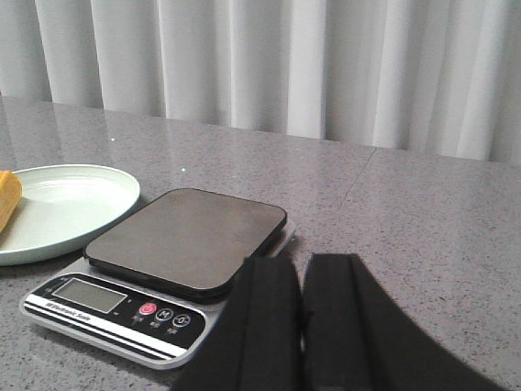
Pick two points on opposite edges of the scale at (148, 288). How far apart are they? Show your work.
Actual size ≈ 19.2 cm
Edge pixels: (88, 343), (260, 203)
Size in pixels = √((260 − 88)² + (343 − 203)²) = 222 px
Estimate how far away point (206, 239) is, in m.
0.389
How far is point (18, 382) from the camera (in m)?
0.296
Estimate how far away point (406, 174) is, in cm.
62.4
